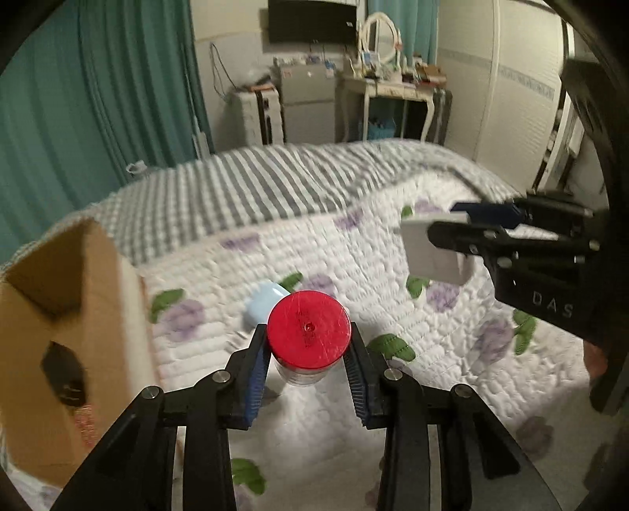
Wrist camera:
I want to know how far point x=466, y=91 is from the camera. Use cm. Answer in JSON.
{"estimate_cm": 134.4}
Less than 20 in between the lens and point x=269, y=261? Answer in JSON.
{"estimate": true}
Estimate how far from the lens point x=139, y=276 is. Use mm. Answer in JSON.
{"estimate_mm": 222}
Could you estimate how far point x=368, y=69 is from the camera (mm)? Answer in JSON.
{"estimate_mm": 1381}
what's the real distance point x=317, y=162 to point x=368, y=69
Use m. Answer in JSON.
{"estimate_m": 1.786}
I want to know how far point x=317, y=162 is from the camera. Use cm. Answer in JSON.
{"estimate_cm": 38.2}
